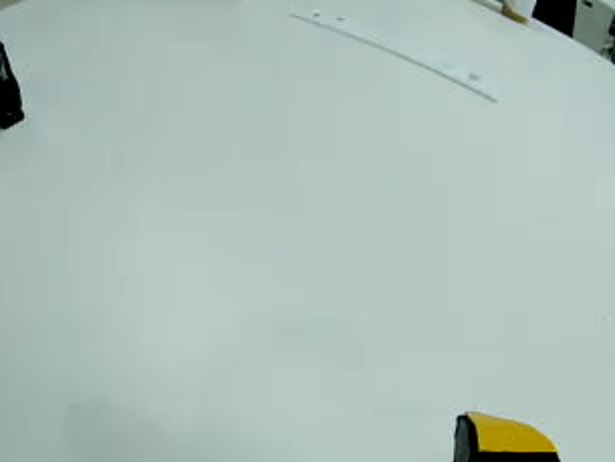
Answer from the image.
Comparing pixel (482, 265) with pixel (180, 323), the object at greater depth is pixel (482, 265).
The difference in camera distance, pixel (567, 97) minus pixel (146, 297), is twenty-six centimetres.
The range from the camera to pixel (15, 327) is nineteen centimetres.
The camera depth at pixel (418, 434) is nineteen centimetres.
The straight-line distance between pixel (567, 97) and pixel (15, 327) is sixty-four centimetres.
